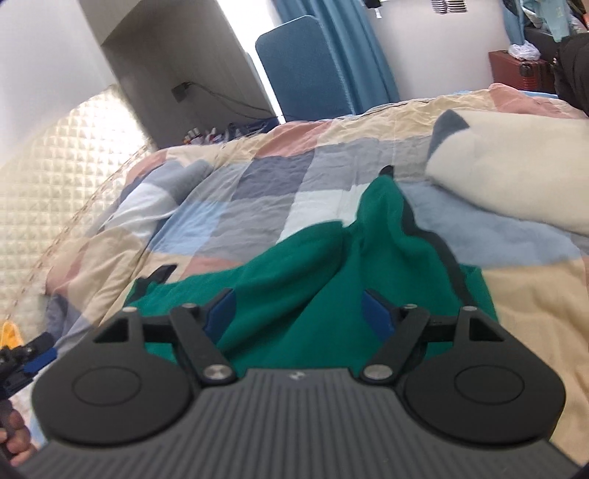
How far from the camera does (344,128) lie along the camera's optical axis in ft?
2.177

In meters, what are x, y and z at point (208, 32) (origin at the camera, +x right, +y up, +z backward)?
(-0.466, 1.037, -1.106)

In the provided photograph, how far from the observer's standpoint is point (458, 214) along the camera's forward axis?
0.310 meters

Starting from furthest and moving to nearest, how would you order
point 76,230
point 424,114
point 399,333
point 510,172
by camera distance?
point 76,230, point 424,114, point 510,172, point 399,333

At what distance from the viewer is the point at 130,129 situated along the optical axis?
1.035 meters

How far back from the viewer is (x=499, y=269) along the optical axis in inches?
9.00

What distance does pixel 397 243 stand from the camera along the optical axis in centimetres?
25.2

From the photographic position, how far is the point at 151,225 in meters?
0.639

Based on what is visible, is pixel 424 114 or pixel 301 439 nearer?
pixel 301 439

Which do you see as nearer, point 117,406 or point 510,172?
point 117,406

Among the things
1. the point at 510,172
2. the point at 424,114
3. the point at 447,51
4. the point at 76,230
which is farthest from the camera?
the point at 447,51

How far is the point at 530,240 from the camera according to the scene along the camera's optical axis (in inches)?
8.84

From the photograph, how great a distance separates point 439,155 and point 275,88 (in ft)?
3.903

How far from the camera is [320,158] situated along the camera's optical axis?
600 mm

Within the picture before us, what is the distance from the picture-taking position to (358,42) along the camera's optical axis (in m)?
1.654

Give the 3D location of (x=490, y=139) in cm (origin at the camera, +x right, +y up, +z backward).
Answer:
(29.4, 13.8, -32.2)

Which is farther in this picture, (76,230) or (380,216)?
(76,230)

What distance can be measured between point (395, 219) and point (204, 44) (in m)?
1.455

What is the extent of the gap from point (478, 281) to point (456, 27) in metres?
2.283

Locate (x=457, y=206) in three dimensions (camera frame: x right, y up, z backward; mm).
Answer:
(215, 32, -319)

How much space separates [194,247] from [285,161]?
0.992ft

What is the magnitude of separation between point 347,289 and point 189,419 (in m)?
0.220

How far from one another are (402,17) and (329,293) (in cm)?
222.7
